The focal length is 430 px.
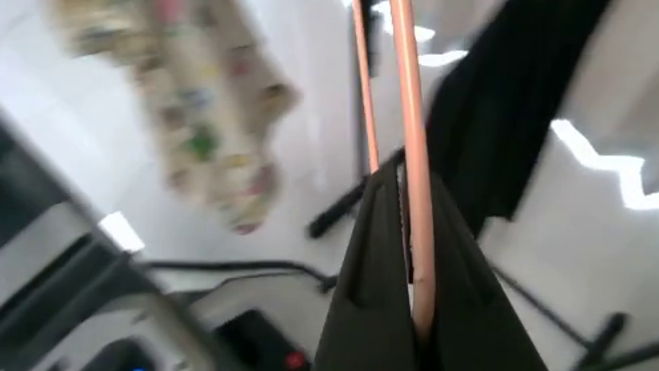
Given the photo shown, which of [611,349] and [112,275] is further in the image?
[611,349]

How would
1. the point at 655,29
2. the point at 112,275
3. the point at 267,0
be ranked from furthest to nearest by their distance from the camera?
the point at 267,0 > the point at 655,29 > the point at 112,275

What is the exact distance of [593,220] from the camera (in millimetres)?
1163

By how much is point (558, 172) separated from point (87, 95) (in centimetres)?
148.9

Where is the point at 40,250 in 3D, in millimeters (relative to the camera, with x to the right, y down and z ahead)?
(-275, 62, 426)

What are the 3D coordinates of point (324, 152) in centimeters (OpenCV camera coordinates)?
(-1.1, -10.3, 132.1)

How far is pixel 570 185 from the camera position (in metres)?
1.220

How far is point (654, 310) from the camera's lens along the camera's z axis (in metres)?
1.030

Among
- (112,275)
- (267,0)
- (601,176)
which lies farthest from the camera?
(267,0)

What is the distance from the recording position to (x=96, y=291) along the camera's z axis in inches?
16.69

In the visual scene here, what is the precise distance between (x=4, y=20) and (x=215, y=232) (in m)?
1.124

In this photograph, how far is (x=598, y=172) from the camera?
1.231 meters

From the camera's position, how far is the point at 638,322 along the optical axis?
102.0 centimetres

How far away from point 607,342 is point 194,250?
3.508 ft

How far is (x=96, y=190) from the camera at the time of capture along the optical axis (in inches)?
48.79

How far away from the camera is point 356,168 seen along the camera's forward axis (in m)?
1.286

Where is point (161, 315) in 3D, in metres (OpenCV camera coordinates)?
(-0.153, 0.120, 0.403)

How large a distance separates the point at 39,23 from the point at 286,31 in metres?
0.851

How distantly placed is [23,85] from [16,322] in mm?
1286

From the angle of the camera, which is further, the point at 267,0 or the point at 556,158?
the point at 267,0

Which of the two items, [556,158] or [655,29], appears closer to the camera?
[655,29]

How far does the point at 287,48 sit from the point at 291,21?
0.133m

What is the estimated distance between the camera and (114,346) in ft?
1.292
